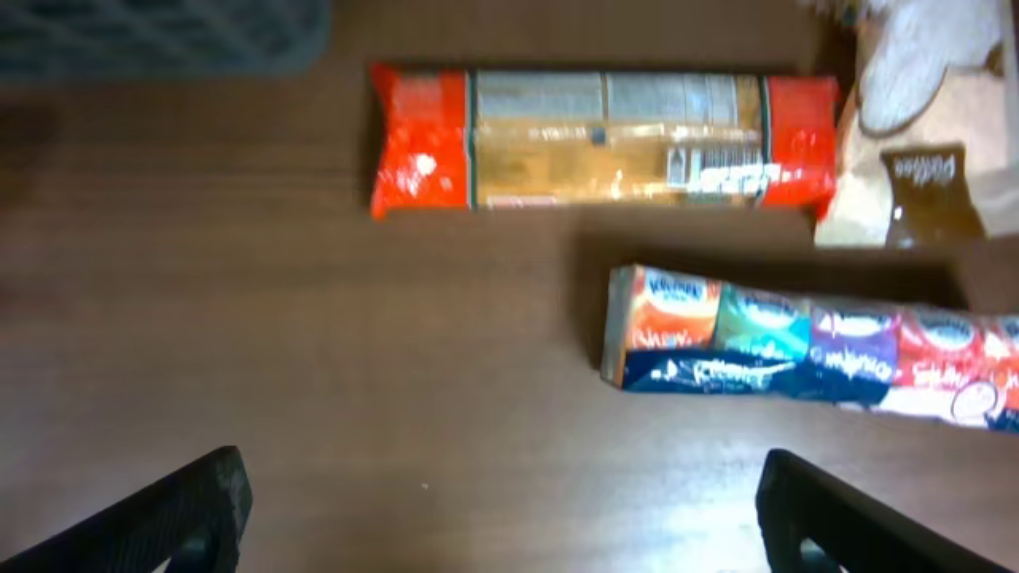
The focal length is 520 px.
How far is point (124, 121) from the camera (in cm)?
32.7
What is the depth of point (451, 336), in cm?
34.1
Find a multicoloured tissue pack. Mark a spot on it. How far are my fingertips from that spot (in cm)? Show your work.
Where the fingertips would meet: at (503, 475), depth ~ 9.5 cm
Multicoloured tissue pack: at (706, 336), depth ~ 28.7 cm
Ahead = object depth - fingertip depth = 28.7 - 9.5 = 19.2 cm
Right of the fingertips ~ 11.2 cm
Down from the fingertips ~ -0.7 cm
Straight-line distance = sqrt(ahead**2 + right**2 + down**2) = sqrt(19.2**2 + 11.2**2 + (-0.7)**2) = 22.2 cm
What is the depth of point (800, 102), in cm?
31.9
